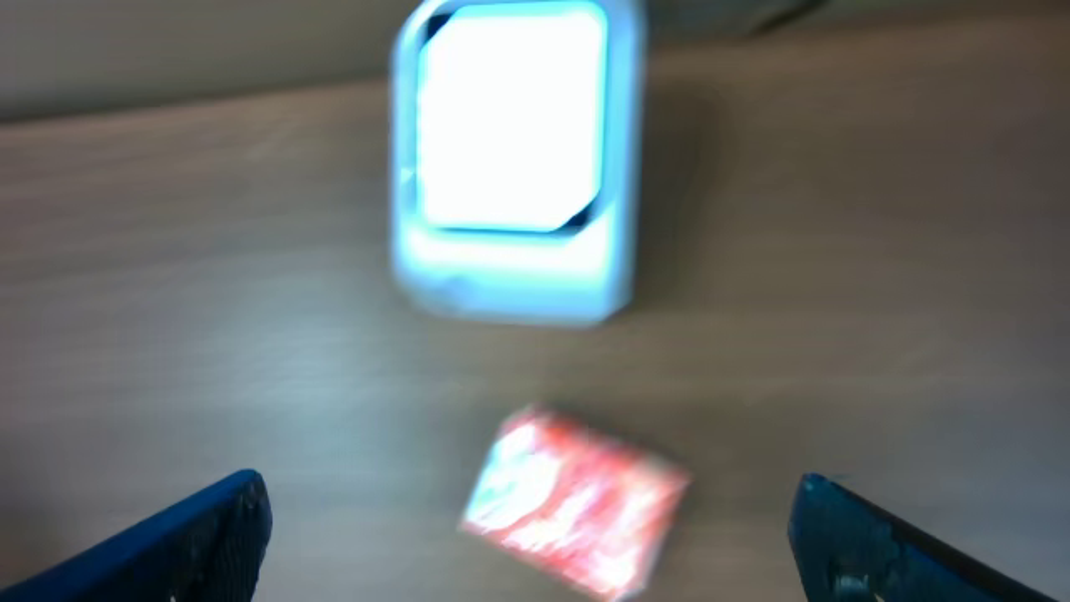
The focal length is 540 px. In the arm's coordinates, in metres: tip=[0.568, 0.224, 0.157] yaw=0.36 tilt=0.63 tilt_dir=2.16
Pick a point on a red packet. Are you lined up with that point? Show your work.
Red packet: pixel (577, 495)
Where the gripper would land, going straight down: (584, 442)
Error right in the image ≈ -0.003 m
Error up in the image ≈ -0.021 m
Image right, in the arm's axes = (cos(yaw), sin(yaw)) = (cos(0.36), sin(0.36)) = (0.936, 0.352)
Image up, in the arm's axes = (-sin(yaw), cos(yaw)) = (-0.352, 0.936)
Move = error right * image right + error up * image up = -0.003 * (0.936, 0.352) + (-0.021) * (-0.352, 0.936) = (0.005, -0.021) m
Target = tip + move = (0.568, 0.224) + (0.005, -0.021) = (0.573, 0.203) m
Distance to move = sqrt(0.005^2 + (-0.021)^2) = 0.022 m
Lined up (within 0.02 m)? 0.022 >= 0.02, so no
